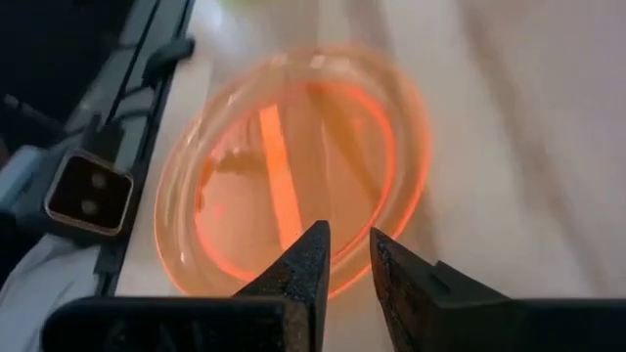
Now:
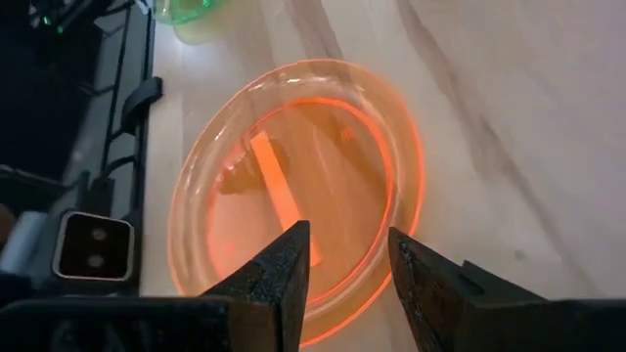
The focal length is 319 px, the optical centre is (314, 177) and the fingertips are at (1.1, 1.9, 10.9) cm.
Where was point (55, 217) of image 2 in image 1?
[55, 156]
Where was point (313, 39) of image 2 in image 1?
[363, 28]
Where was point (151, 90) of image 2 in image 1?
[182, 47]
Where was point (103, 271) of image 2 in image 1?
[94, 218]
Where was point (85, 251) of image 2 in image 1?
[80, 195]
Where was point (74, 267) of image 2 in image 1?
[66, 207]
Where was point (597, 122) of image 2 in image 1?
out of view
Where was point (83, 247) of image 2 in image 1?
[78, 191]
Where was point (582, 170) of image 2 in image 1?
out of view
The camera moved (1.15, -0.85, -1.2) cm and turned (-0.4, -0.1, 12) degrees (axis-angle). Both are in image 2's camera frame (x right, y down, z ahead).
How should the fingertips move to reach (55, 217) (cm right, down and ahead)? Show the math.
Match in image 1: (55, 156)
Lens distortion: small
With the camera's turn undone = (55, 156) rotated by (0.4, 0.1, -12) degrees = (57, 208)
Disparity in y = 208 - 217 = -9 px, too small to triangulate
Depth by eye ~ 18.9 cm
Right of the camera ~ -15.6 cm
Down from the camera ~ 2.4 cm
Offset = (right, down, depth) - fingertips = (-15.6, 2.4, 18.9) - (1.1, 1.9, 10.9) = (-16.7, 0.5, 8.0) cm
Between the fingers? no
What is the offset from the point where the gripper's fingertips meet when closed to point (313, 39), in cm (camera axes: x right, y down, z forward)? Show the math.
Match in image 1: (363, 28)
Lens distortion: small
With the camera's turn undone = (363, 28) rotated by (0.4, 0.1, -12) degrees = (331, 18)
Disparity in y = 18 - 39 = -21 px
Pixels from centre = 18 - 177 = -159 px
Depth = (focal length * move down - pixels from centre * move ahead) / disparity = (319 * (-0.85) - (-159) * (-1.2)) / (-21) = (-271.15 - 190.8) / (-21) = -461.95 / (-21) = 22.0 cm
Right of the camera = (x - centre x) * depth / focal length = (313 - 314) * 22.0 / 319 = -0.1 cm
Down from the camera = (y - centre y) * depth / focal length = (39 - 177) * 22.0 / 319 = -9.5 cm
Offset = (right, down, depth) - fingertips = (-0.1, -9.5, 22.0) - (1.1, 1.9, 10.9) = (-1.2, -11.4, 11.1) cm
Between the fingers? no
